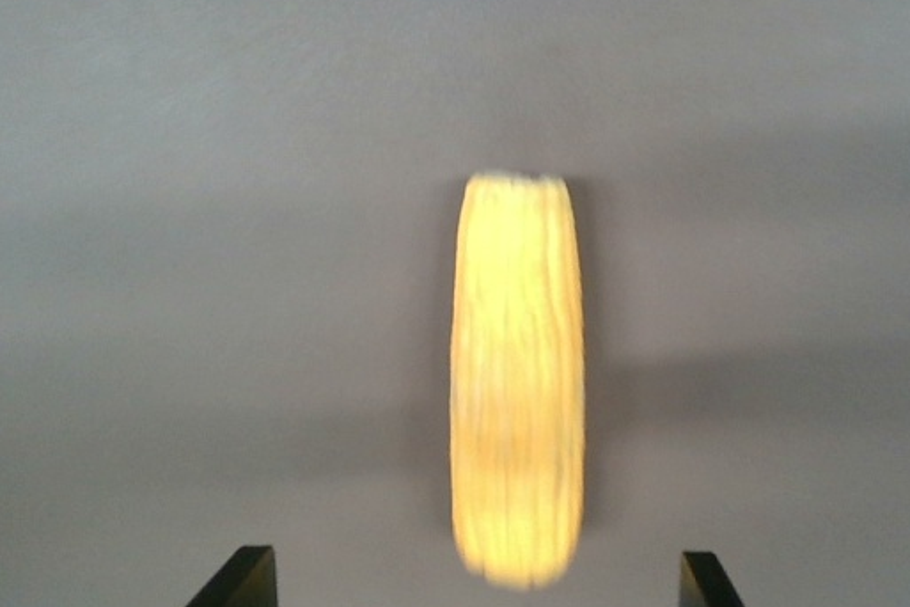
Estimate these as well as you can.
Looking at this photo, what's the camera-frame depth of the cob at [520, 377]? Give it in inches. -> 9.4 inches.
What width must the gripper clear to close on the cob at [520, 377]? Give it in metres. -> 0.048 metres.
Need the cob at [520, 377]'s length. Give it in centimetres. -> 15.7 centimetres.
